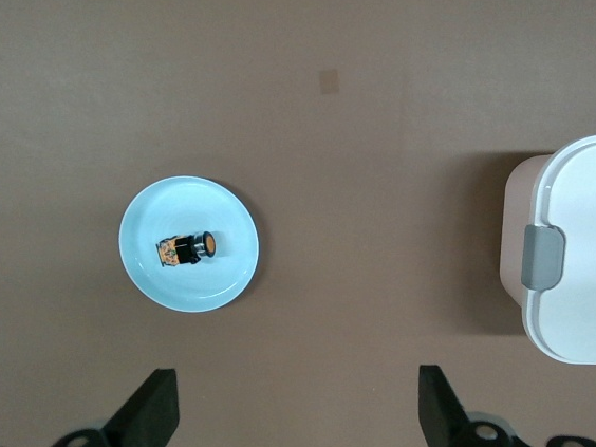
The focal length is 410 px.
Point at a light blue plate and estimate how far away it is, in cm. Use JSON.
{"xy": [181, 205], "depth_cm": 54.9}
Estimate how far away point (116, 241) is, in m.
0.56
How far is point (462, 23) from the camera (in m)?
0.51
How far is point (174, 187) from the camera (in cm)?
54.3
